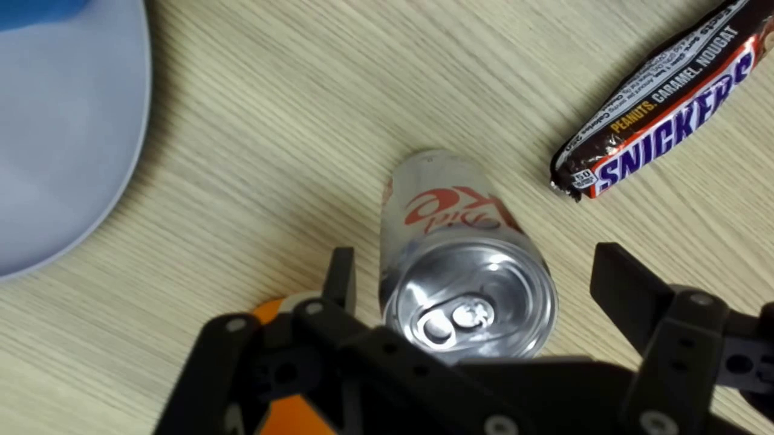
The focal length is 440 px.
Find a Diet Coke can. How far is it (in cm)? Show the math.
Location: (459, 259)
Edges: (379, 260), (538, 248)
Size in the image = sqrt((538 - 379)^2 + (260 - 248)^2) = 159 px
True size ≈ 5.2 cm
Depth = focal length * true size / size in the image = 440 * 5.2 / 159 = 14.4 cm
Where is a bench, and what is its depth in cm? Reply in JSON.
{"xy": [253, 156], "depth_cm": 22.7}
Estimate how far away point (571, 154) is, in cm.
20.4
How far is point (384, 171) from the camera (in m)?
0.229
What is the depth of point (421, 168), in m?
0.198
